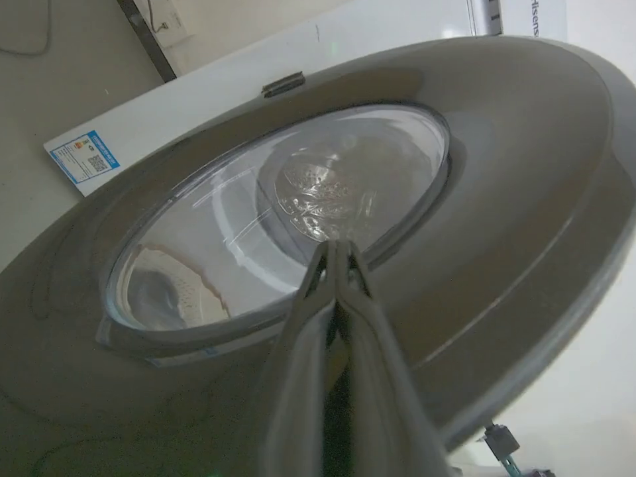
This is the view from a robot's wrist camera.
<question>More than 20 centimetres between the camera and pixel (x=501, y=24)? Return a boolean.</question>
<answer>true</answer>
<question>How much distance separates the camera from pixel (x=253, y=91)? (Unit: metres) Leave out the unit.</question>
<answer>0.47</answer>
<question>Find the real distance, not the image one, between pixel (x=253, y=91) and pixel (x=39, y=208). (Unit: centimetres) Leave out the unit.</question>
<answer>41</answer>
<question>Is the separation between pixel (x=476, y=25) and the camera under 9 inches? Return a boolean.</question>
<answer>false</answer>
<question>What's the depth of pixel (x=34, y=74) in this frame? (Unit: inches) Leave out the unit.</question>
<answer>23</answer>
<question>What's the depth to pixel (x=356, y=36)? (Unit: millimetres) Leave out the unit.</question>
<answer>410</answer>
